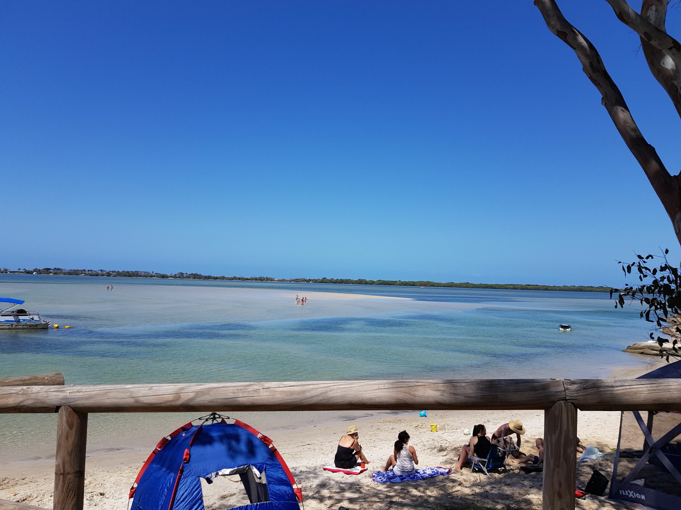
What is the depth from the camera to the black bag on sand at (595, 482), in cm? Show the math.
Edge pixels: (597, 469), (586, 493)
Physical size across the view ≈ 28.2 cm
Apparent size = √((597 − 586)² + (493 − 469)²) = 26 px
Focal length ≈ 460 px
Distance from the camera = focal length × physical size / apparent size = 460 × 28.2 / 26 = 498.9 cm
